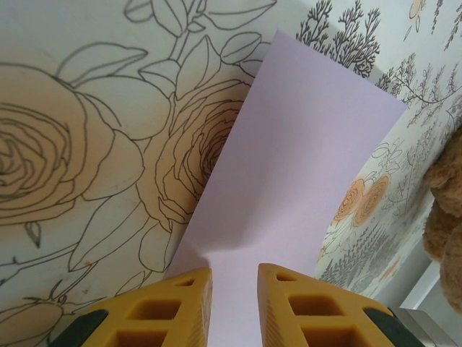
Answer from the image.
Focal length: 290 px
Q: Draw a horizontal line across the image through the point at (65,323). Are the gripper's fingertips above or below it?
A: The gripper's fingertips appear above the point at (65,323) in the image.
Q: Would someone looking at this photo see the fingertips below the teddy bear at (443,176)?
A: Yes.
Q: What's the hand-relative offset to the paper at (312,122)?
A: Travel 2.3 cm to the right, 4.9 cm up and 1.2 cm forward.
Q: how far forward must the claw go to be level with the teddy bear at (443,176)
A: That'd be 15.0 cm.
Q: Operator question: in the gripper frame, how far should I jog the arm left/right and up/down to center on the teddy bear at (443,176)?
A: To center the teddy bear at (443,176) on the tool axis, the gripper moves 18.2 cm to the right and 3.4 cm down.
